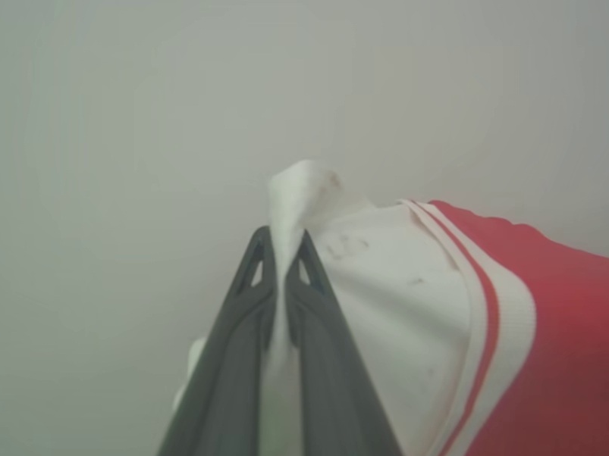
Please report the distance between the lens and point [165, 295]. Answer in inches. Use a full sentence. The camera sees point [165, 295] at a depth of 14.3 inches.
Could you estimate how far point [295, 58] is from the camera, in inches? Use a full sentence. In camera coordinates, point [295, 58] has a depth of 12.3 inches.
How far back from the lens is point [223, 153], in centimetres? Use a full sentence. Point [223, 153] sits 33.1 centimetres from the camera.
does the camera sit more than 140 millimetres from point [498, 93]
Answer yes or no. yes
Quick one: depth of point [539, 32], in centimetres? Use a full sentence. The camera is separated from point [539, 32] by 33.3 centimetres.
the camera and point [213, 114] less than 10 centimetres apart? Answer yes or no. no
